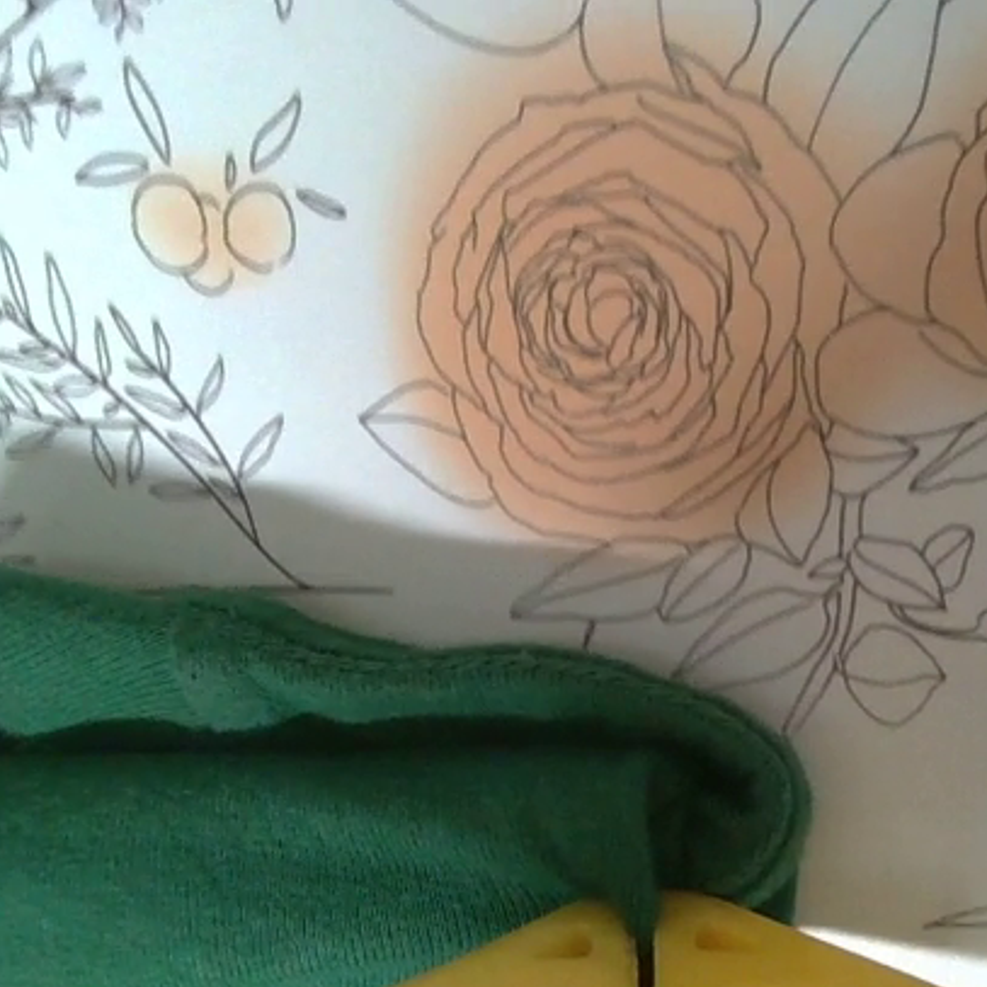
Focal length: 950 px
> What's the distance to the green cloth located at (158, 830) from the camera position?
10.1 cm
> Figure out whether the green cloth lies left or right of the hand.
left
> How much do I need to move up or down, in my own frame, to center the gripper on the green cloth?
up 0.4 cm
